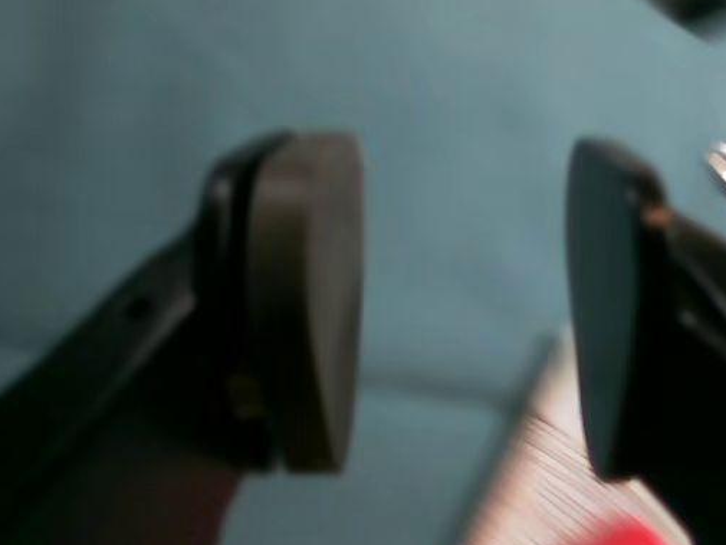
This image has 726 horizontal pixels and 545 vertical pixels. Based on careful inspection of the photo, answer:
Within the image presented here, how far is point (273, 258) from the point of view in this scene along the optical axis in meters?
0.09

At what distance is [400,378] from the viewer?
0.28 m

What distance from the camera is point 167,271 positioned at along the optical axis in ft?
0.30

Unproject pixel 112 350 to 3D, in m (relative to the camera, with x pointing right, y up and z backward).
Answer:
(-0.024, -0.007, -0.080)

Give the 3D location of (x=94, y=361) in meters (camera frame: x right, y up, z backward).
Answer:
(-0.025, -0.008, -0.078)

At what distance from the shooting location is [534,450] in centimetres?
27.4

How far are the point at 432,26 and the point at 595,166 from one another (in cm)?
23.4

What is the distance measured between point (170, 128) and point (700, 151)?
0.21 m

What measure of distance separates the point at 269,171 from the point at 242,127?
0.21 metres

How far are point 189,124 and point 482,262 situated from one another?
119 millimetres

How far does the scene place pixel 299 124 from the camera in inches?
11.82

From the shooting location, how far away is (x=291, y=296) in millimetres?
87

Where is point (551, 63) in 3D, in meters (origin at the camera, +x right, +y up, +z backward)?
(0.081, 0.089, -0.324)

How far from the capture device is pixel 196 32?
0.31m

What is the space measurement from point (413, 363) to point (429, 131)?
0.301 feet

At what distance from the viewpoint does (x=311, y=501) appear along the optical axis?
10.33 inches

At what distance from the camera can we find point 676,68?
0.33 metres

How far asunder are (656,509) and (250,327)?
0.751ft
